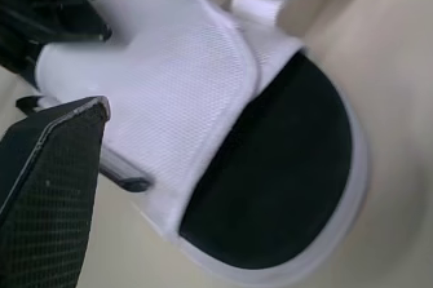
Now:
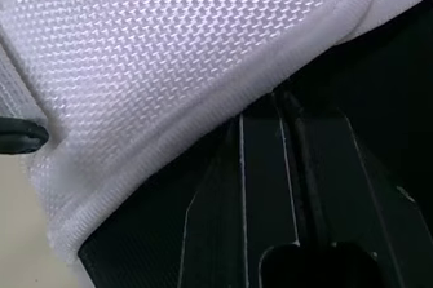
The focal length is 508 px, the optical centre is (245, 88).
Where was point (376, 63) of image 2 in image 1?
[292, 116]
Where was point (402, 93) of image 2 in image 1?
[308, 124]
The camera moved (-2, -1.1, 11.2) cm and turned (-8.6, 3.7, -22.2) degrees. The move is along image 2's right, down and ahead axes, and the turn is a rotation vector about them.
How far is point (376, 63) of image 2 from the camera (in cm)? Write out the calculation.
In image 1: (292, 116)
Lens distortion: small
Corrected for the turn = (292, 116) rotated by (8.6, -3.7, 22.2) degrees = (260, 51)
Shift in x = 260 − 376 = -116 px
Pixels from centre = 260 − 245 = 15 px
Depth = (focal length × move right − pixels from centre × move ahead) / shift = (508 × (-2) − 15 × 11.2) / (-116) = (-1016 − 168) / (-116) = -1184 / (-116) = 10.2 cm
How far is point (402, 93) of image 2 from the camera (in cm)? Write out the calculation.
In image 1: (308, 124)
Lens distortion: small
Corrected for the turn = (308, 124) rotated by (8.6, -3.7, 22.2) degrees = (272, 64)
Shift in x = 272 − 402 = -130 px
Pixels from centre = 272 − 245 = 27 px
Depth = (focal length × move right − pixels from centre × move ahead) / shift = (508 × (-2) − 27 × 11.2) / (-130) = (-1016 − 302.4) / (-130) = -1318.4 / (-130) = 10.1 cm
